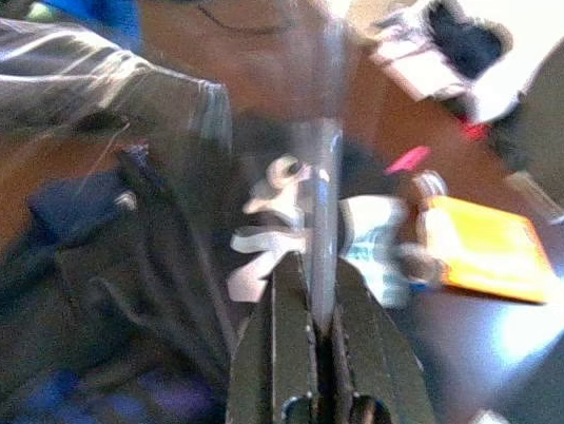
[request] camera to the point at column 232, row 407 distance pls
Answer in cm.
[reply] 6.4 cm.
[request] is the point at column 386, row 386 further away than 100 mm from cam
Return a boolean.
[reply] False
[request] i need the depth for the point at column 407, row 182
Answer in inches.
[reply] 18.0 in.
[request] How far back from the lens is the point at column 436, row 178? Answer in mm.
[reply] 480 mm.
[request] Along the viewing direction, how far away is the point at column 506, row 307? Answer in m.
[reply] 0.391 m.
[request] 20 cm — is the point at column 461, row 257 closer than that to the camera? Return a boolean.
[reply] False
